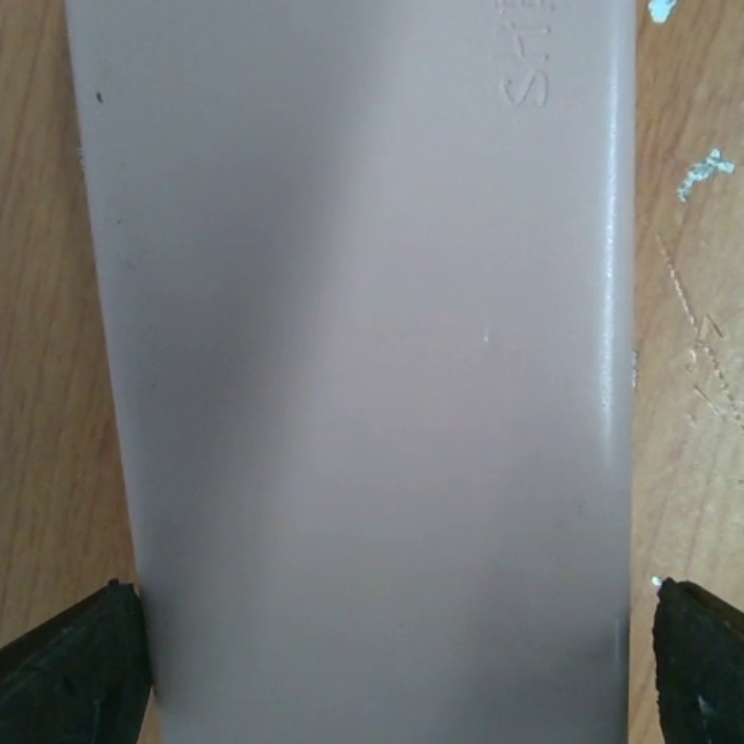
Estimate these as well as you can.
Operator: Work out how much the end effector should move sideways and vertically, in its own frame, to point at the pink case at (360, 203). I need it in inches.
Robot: 0.2 inches left; 2.4 inches up
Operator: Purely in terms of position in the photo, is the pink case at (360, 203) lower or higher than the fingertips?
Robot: higher
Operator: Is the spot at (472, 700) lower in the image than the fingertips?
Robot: yes
